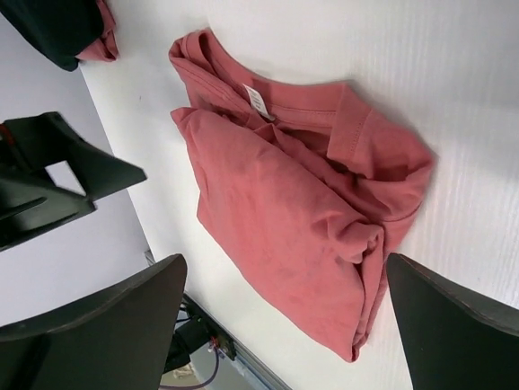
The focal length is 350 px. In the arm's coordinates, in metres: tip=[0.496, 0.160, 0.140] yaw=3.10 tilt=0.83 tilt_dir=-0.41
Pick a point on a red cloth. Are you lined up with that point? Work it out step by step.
Red cloth: at (312, 192)
Going straight down, the gripper lands at: (414, 172)
Offset right in the image ≈ -0.051 m
Offset up in the image ≈ -0.021 m
Image right, in the arm's axes = (cos(yaw), sin(yaw)) = (cos(3.10), sin(3.10)) = (-0.999, 0.042)
Image up, in the arm's axes = (-sin(yaw), cos(yaw)) = (-0.042, -0.999)
Move = offset right × image right + offset up × image up = -0.051 × (-0.999, 0.042) + (-0.021) × (-0.042, -0.999) = (0.052, 0.019) m
New position = tip + move = (0.496, 0.160) + (0.052, 0.019) = (0.548, 0.179) m
Length of the move = √(0.052² + 0.019²) = 0.055 m
Lined up (within 0.02 m)? 0.055 ≥ 0.02, so no
